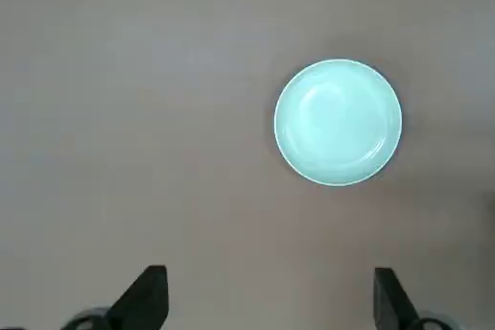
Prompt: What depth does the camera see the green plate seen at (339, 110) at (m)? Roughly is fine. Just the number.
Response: 0.60

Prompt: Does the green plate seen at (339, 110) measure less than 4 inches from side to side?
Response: no

